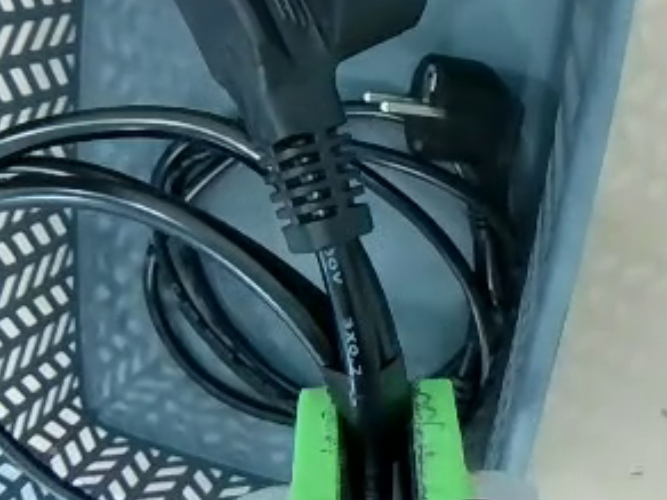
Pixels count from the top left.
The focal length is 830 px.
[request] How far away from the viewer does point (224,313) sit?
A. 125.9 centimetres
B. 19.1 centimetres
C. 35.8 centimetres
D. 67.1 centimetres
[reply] C.
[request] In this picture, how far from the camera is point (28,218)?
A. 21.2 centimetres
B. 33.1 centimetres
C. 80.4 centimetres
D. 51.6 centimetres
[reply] B.
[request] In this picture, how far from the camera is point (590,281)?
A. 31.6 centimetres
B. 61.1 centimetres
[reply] A.
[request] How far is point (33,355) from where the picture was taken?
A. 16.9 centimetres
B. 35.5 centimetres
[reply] B.
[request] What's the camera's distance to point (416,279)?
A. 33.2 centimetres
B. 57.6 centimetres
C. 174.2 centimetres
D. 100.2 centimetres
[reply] A.
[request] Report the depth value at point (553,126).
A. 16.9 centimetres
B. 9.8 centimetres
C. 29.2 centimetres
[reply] C.
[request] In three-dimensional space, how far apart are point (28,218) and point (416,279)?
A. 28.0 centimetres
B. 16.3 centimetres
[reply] B.
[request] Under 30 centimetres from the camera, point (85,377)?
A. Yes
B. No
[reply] B.
